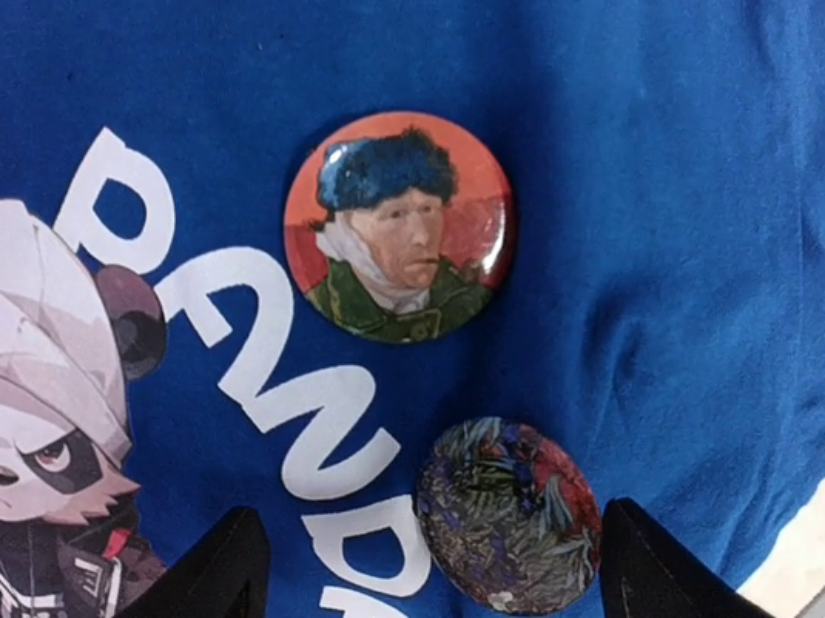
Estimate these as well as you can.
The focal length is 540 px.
Query: remaining fingertip advance to the blue T-shirt garment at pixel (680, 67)?
1) 4.7 cm
2) 2.4 cm
3) 1.2 cm
Result: 1
Query: lateral offset of the blue T-shirt garment from the end effector's fingertips.
1) left 5.5 cm
2) right 5.5 cm
Result: 2
